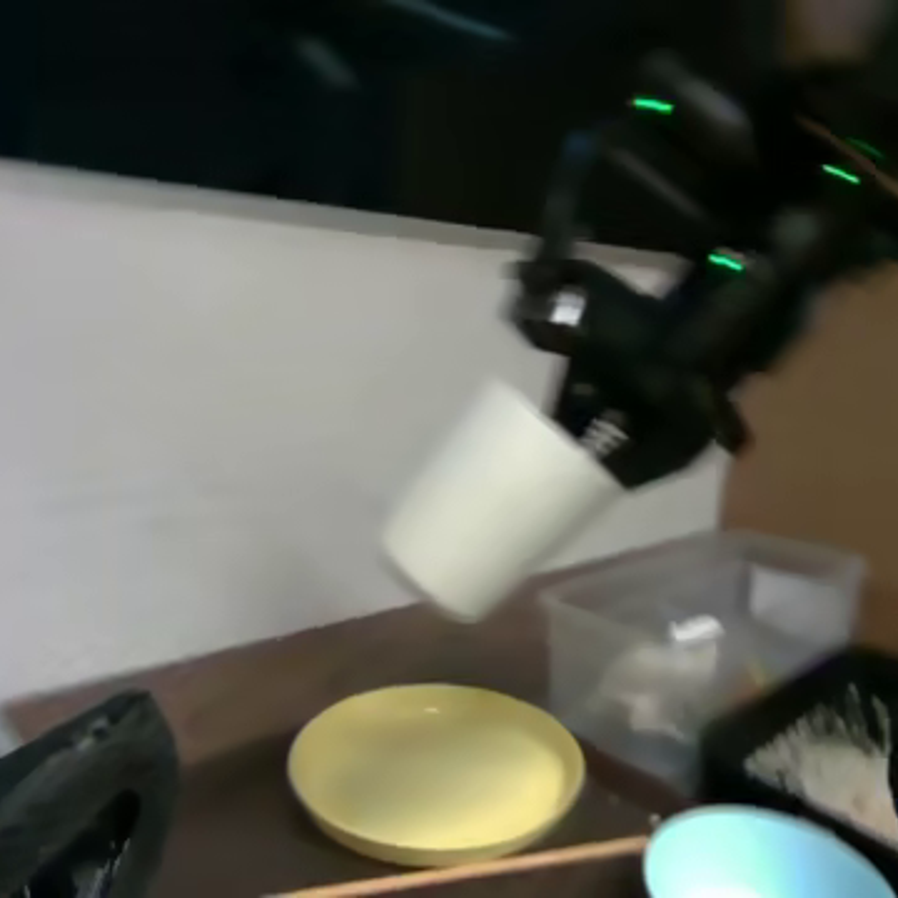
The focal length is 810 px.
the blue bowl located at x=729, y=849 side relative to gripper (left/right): Right.
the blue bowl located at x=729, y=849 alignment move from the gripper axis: Right: 11 cm, down: 31 cm.
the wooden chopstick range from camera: 47 cm.
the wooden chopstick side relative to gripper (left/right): Right.
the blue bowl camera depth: 43 cm.
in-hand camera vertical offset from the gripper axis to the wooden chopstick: Down: 34 cm.
